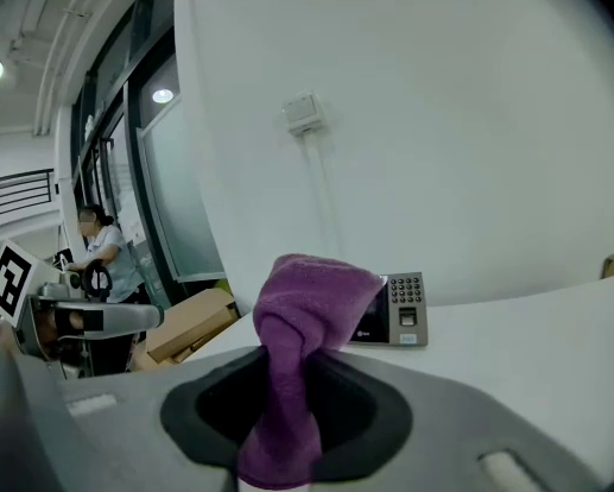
pixel of the purple cloth: [310, 297]
